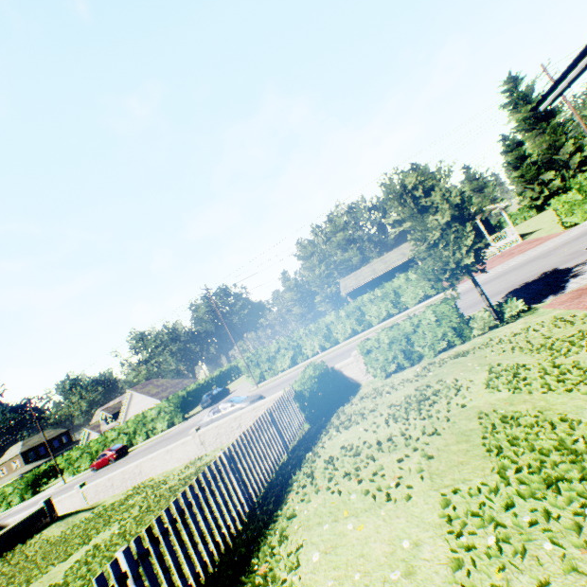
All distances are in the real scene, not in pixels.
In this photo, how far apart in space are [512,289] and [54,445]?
92113mm

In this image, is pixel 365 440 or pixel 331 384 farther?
pixel 331 384

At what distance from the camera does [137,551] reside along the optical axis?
377 cm

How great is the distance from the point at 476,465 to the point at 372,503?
145 cm

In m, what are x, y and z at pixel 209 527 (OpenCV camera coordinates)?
(-1.36, 3.80, 4.85)

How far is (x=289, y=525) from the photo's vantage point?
4.63 m

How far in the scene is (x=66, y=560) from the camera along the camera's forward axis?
9255mm

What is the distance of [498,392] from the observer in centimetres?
542

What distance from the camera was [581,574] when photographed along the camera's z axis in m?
2.18

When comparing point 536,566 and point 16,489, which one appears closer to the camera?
point 536,566

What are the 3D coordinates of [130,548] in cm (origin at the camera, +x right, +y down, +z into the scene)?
(-202, 317, 372)

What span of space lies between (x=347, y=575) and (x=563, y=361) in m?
5.67

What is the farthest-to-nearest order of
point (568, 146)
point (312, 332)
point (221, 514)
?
1. point (568, 146)
2. point (312, 332)
3. point (221, 514)

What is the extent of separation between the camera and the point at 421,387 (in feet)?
25.7

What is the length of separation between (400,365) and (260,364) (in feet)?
73.2

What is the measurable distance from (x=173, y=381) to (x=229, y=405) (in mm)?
41729

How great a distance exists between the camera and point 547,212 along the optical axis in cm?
5362

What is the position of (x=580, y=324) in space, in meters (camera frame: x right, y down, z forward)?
(7.25, 0.79, 7.64)

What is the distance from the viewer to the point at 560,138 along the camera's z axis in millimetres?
64299

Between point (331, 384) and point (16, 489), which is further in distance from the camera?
point (16, 489)

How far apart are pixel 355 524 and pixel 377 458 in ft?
4.63

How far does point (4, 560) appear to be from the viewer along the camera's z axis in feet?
44.0

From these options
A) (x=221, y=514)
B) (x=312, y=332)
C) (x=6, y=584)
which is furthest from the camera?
(x=312, y=332)
